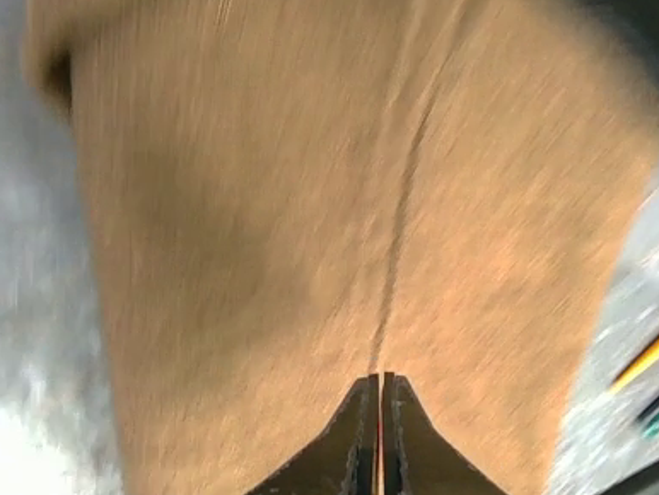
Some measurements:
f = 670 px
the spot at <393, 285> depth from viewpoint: 7.4 inches
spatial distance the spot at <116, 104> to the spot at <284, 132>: 1.4 inches
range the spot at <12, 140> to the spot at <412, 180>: 3.6 inches
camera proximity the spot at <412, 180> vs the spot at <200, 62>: the spot at <200, 62>
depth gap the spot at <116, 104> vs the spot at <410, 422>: 0.9 inches
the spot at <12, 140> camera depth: 5.2 inches
